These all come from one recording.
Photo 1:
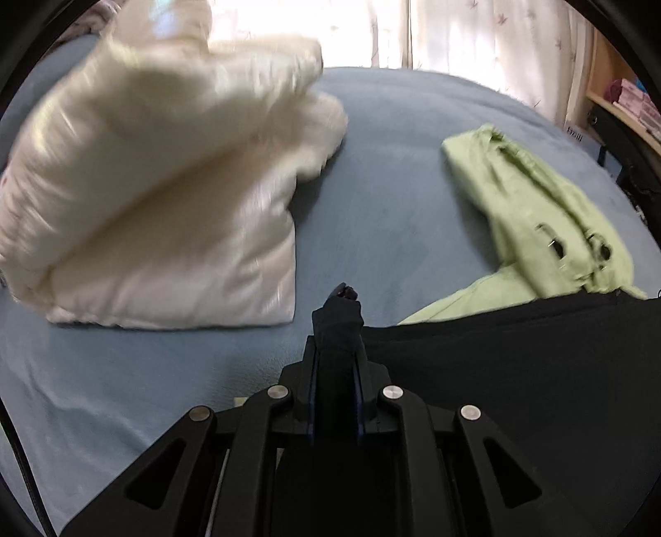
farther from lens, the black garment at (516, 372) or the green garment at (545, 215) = The green garment.
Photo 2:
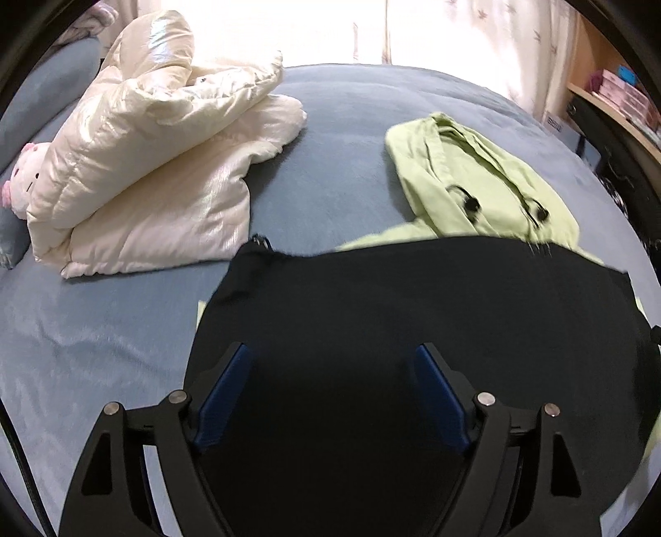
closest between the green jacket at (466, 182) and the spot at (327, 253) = The spot at (327, 253).
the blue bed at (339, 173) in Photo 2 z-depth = 9.3 inches.
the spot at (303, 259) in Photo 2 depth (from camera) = 6.6 inches.
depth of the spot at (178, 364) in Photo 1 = 4.9 inches.
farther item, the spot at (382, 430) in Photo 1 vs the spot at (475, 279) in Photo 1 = The spot at (475, 279) in Photo 1.
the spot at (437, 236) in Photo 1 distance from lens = 6.9 inches.
